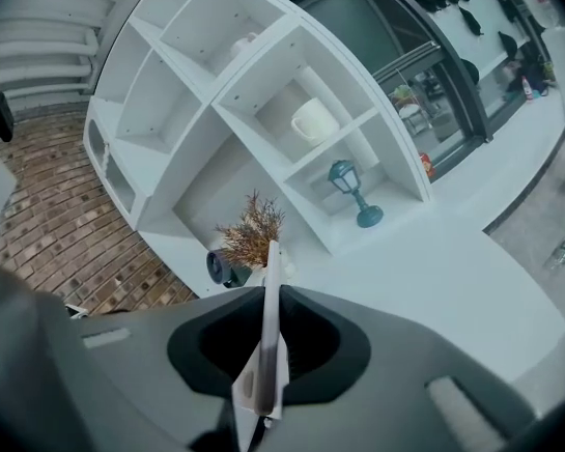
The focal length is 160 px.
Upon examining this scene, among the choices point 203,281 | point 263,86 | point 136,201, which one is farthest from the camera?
point 203,281

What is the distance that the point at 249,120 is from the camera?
402mm

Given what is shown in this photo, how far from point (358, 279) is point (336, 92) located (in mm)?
503

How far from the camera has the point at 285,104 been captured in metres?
0.505

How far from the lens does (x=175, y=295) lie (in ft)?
2.384

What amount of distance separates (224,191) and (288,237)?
0.385 m

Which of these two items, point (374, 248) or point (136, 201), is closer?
point (374, 248)

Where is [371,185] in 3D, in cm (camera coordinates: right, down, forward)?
(32.4, -14.4, 51.5)

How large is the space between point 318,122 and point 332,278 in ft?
1.169

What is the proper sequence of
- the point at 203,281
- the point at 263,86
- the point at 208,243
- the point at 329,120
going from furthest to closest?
the point at 208,243, the point at 203,281, the point at 263,86, the point at 329,120

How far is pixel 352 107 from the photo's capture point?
33.5 centimetres

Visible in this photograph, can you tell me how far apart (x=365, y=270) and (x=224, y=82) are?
20.38 inches

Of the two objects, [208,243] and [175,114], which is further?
[208,243]

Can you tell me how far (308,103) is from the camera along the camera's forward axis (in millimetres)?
280

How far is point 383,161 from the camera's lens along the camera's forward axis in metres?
0.427

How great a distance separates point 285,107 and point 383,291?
0.655 m

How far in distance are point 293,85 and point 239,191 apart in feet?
1.679

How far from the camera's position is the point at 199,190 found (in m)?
0.745

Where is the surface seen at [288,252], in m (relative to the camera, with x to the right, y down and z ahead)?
(0.025, 0.104, 0.611)

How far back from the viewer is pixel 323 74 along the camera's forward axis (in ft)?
1.038

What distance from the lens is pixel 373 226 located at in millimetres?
381

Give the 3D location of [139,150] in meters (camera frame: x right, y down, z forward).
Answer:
(-0.605, -0.307, 0.471)
